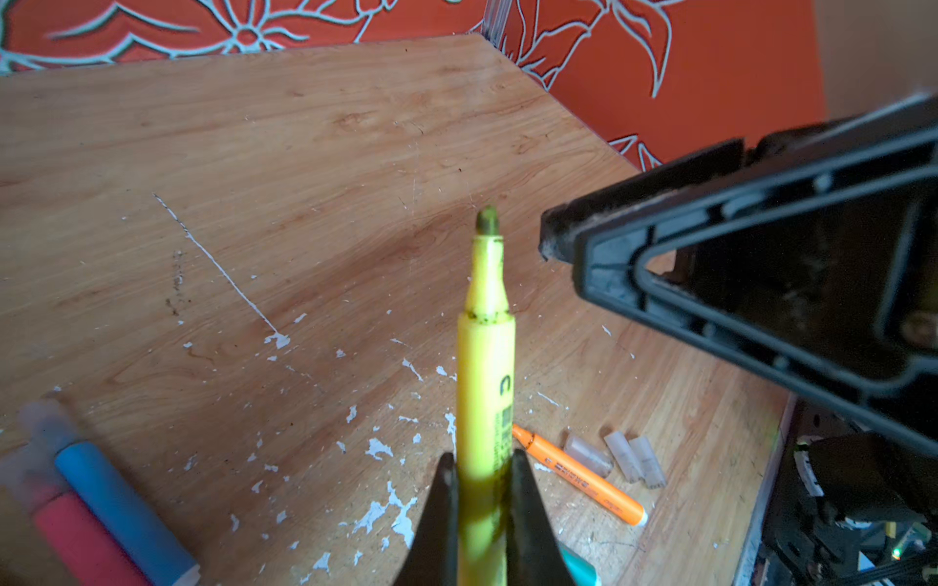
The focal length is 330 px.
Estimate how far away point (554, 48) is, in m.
0.636
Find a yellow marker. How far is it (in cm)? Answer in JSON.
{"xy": [486, 322], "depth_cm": 7.4}
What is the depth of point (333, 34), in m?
0.503
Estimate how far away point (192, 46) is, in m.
0.408
